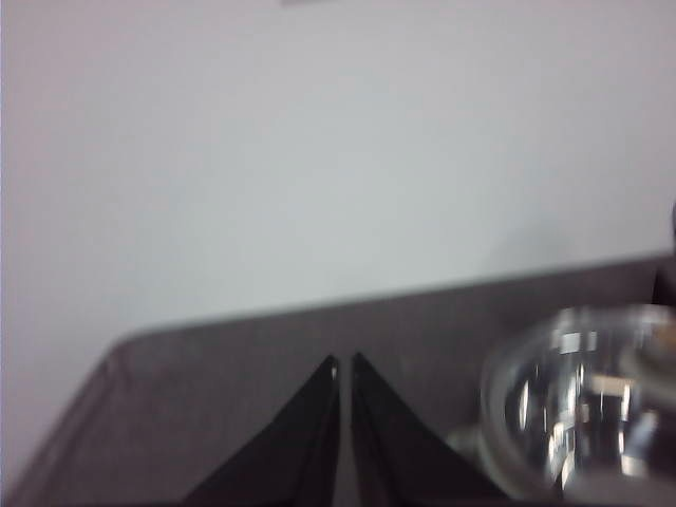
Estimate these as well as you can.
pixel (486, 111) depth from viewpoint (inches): 27.8
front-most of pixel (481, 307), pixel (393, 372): pixel (393, 372)
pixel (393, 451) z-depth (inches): 3.2
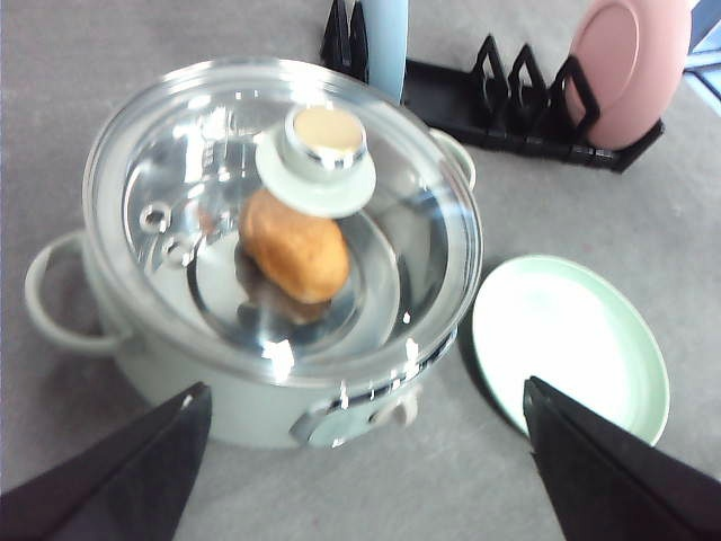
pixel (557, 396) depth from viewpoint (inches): 4.5
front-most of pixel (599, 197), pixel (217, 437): pixel (217, 437)
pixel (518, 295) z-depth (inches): 20.5
